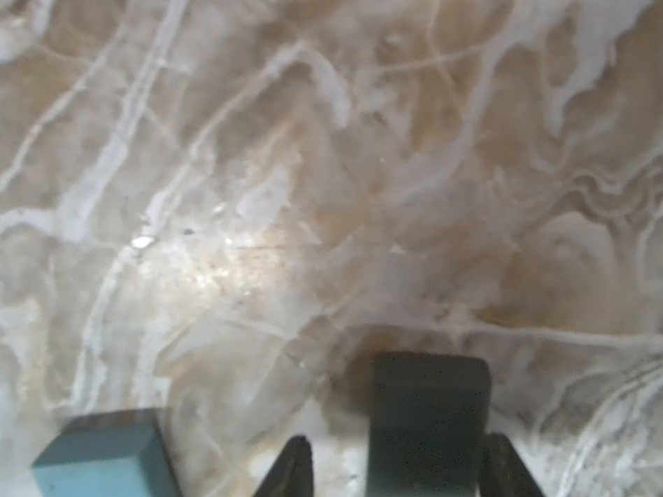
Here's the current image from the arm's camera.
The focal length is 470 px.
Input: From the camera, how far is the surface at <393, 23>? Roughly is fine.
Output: About 0.08 meters from the camera.
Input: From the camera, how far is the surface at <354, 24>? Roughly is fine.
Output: About 0.08 meters from the camera.
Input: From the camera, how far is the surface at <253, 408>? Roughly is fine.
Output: About 0.12 meters from the camera.
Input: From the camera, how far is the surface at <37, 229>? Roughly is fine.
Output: About 0.11 meters from the camera.
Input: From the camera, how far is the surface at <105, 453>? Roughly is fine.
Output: About 0.12 meters from the camera.
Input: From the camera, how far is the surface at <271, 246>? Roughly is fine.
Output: About 0.10 meters from the camera.
